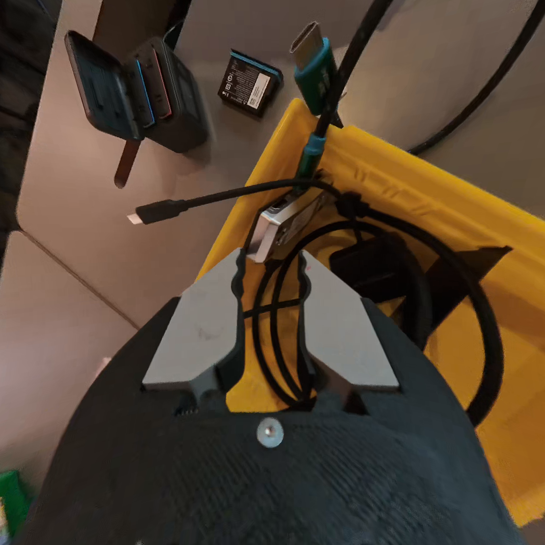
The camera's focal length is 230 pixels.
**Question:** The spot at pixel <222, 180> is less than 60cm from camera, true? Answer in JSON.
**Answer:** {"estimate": true}

